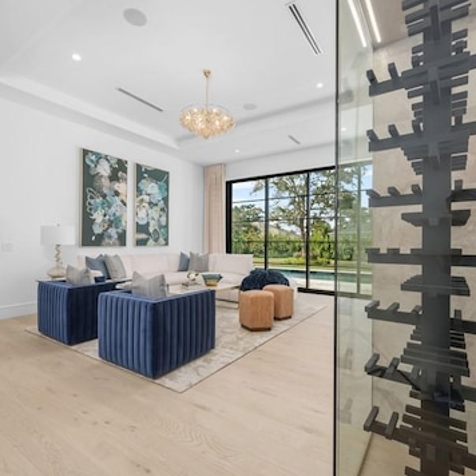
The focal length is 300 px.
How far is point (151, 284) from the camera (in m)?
2.63
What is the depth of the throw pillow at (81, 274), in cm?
340.7
